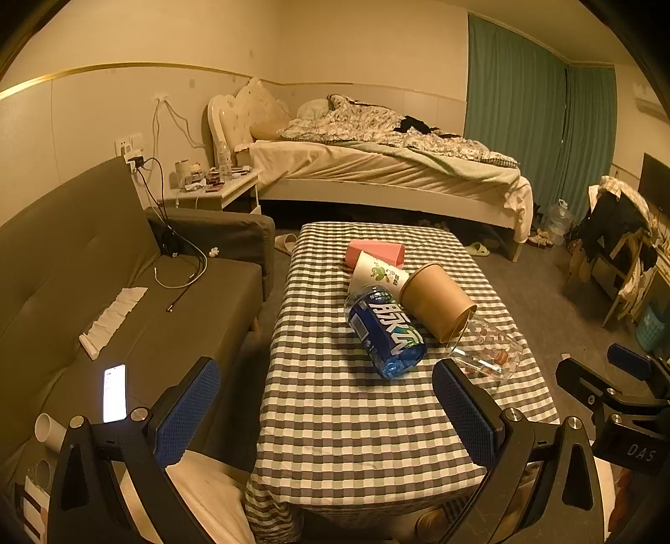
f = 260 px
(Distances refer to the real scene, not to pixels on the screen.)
How far is the spot at pixel (256, 73) away from the spot at pixel (243, 106)? Roughly is fine. 62 cm.
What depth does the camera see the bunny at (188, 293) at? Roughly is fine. I can't spot any bunny.
Give the pixel coordinates of the checkered table. (356, 426)
depth of the spot at pixel (302, 316)
Roughly is fine. 37 cm.
